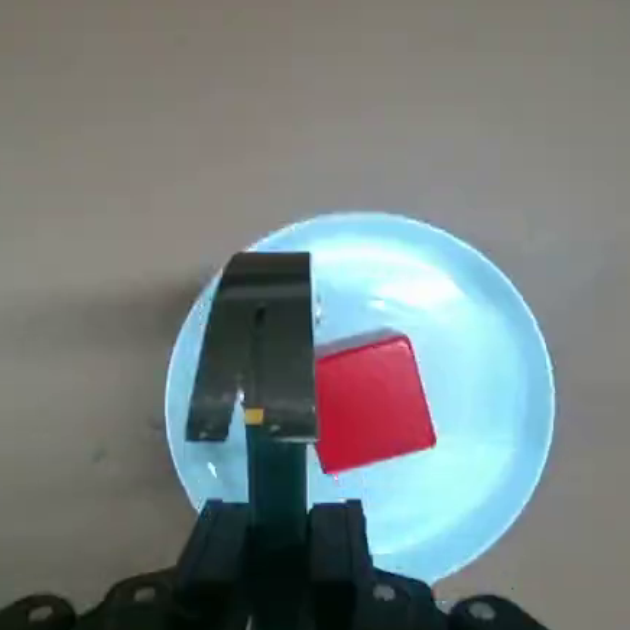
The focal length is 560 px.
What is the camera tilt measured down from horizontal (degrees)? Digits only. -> 88
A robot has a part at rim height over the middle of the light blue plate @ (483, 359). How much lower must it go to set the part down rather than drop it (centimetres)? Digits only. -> 1.4
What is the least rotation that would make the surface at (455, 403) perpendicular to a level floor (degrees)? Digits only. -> 86
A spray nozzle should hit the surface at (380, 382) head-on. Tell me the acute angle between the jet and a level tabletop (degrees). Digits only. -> 87
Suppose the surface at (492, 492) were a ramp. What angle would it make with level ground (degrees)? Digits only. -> 24
